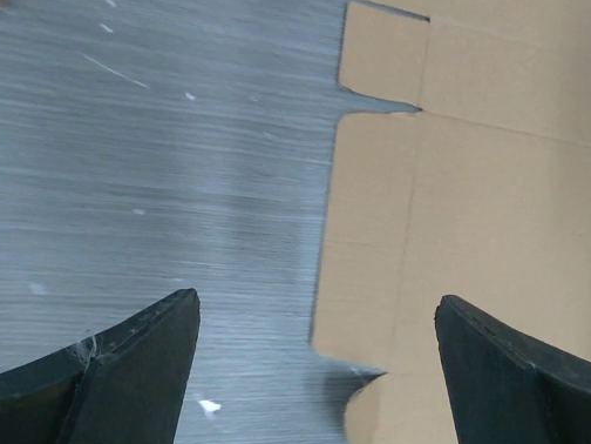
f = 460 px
Exercise: find the lateral displacement from the fingertips to the cardboard at x=531, y=195.
Right by 15.8 cm.
how much further forward from the gripper tips to the cardboard at x=531, y=195
16.0 cm.
